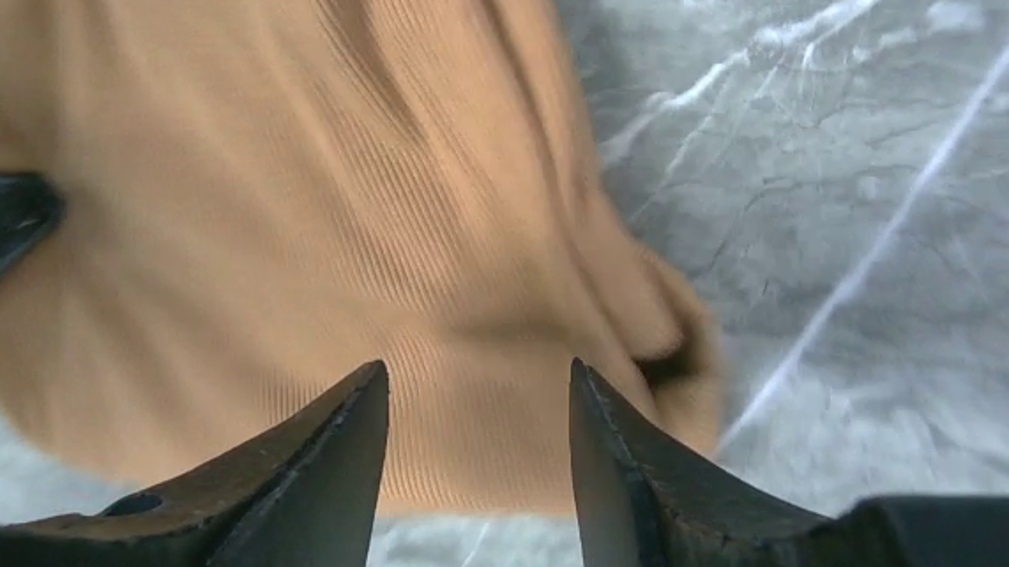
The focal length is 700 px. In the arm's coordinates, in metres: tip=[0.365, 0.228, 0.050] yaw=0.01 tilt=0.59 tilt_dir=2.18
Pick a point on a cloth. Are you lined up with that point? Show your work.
Cloth: pixel (292, 89)
Going straight down, the gripper lands at: (516, 329)
Offset right in the picture ≈ -0.054 m
Offset up in the picture ≈ 0.056 m
Picture right, in the arm's axes = (cos(yaw), sin(yaw)) = (cos(0.01), sin(0.01)) = (1.000, 0.010)
Picture up, in the arm's axes = (-sin(yaw), cos(yaw)) = (-0.010, 1.000)
Move = offset right × picture right + offset up × picture up = -0.054 × (1.000, 0.010) + 0.056 × (-0.010, 1.000) = (-0.055, 0.055) m
Goal = tip + move = (0.365, 0.228) + (-0.055, 0.055) = (0.310, 0.283) m
Distance to move = √((-0.055)² + 0.055²) = 0.078 m
Lined up (within 0.02 m)? 0.078 ≥ 0.02, so no
